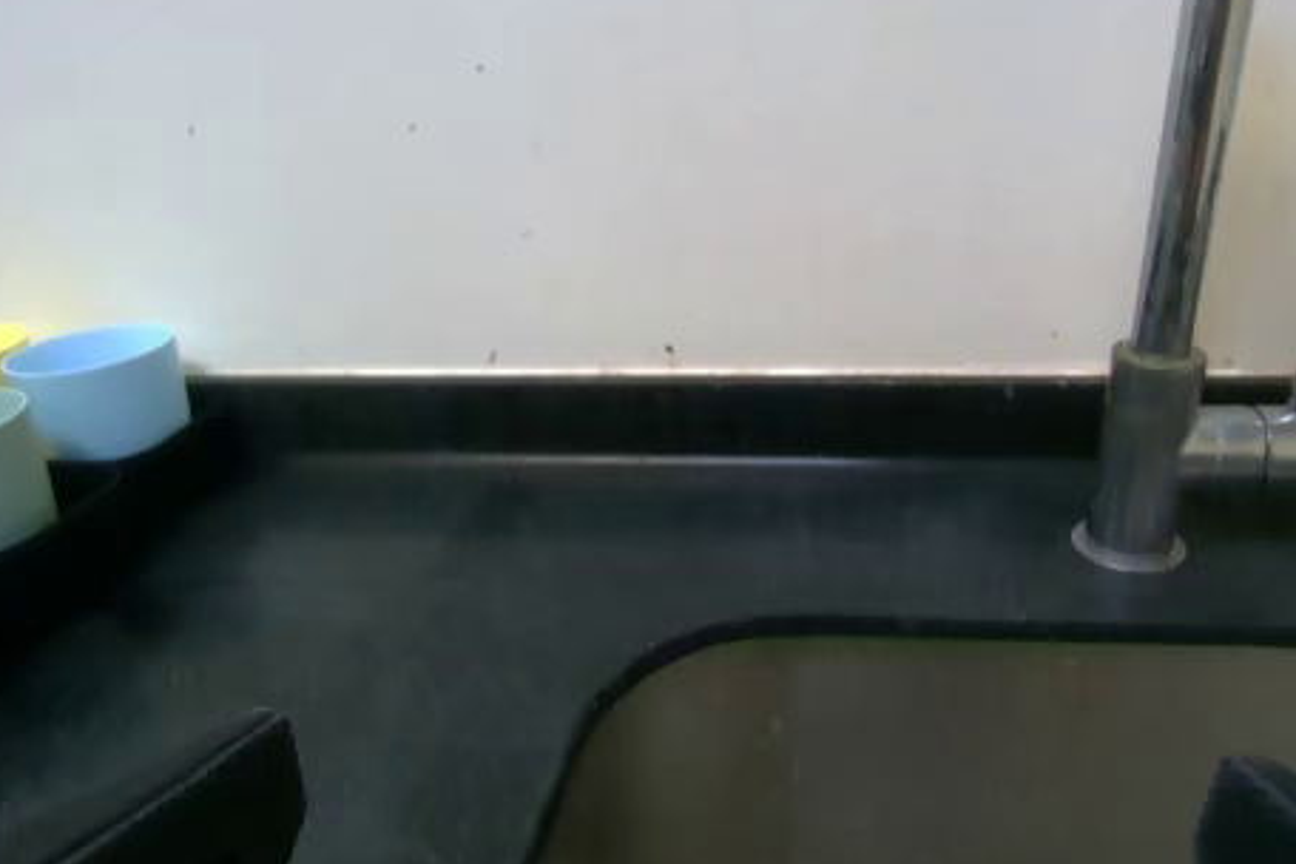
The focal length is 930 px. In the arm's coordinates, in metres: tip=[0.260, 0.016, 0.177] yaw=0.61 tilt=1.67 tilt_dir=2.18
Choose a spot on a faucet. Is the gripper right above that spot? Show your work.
Faucet: pixel (1180, 251)
Where the gripper would land: below the picture
Offset right in the picture ≈ 0.134 m
Offset up in the picture ≈ 0.272 m
Picture right, in the arm's axes = (cos(yaw), sin(yaw)) = (cos(0.61), sin(0.61)) = (0.820, 0.573)
Picture up, in the arm's axes = (-sin(yaw), cos(yaw)) = (-0.573, 0.820)
Move = offset right × picture right + offset up × picture up = 0.134 × (0.820, 0.573) + 0.272 × (-0.573, 0.820) = (-0.046, 0.300) m
New position = tip + move = (0.260, 0.016) + (-0.046, 0.300) = (0.214, 0.316) m
Length of the move = √((-0.046)² + 0.300²) = 0.304 m
Lined up (within 0.02 m)? 0.304 ≥ 0.02, so no
